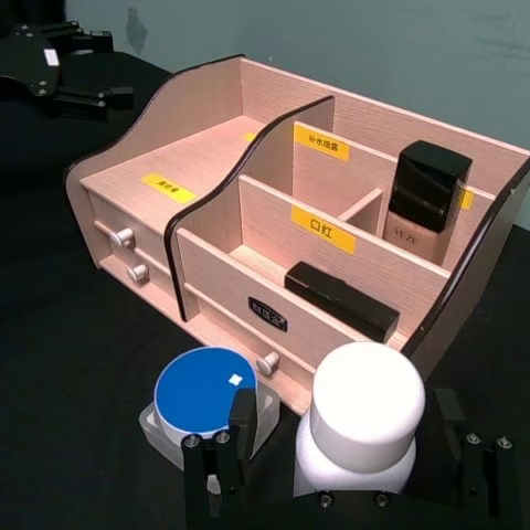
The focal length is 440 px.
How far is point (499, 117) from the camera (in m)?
0.436
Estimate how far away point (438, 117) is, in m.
0.477
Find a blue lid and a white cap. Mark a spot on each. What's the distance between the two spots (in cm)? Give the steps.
Blue lid: pixel (198, 385), depth ≈ 23.1 cm
White cap: pixel (367, 409), depth ≈ 12.8 cm
Gap across the image ≈ 8.3 cm
Depth gap = 23.1 - 12.8 = 10.3 cm
Total distance = √(gap across the image² + depth gap²) = √(8.3² + 10.3²) = 13.2 cm
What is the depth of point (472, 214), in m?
0.271
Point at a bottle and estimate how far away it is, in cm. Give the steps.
Position in the image: (431, 171)
Edge pixels: (392, 192), (457, 210)
Span in the image = √((457 - 392)² + (210 - 192)²) = 67 px
True span ≈ 4.0 cm
Distance from the camera = focal length · true span / span in the image = 440 · 4.0 / 67 = 26.3 cm
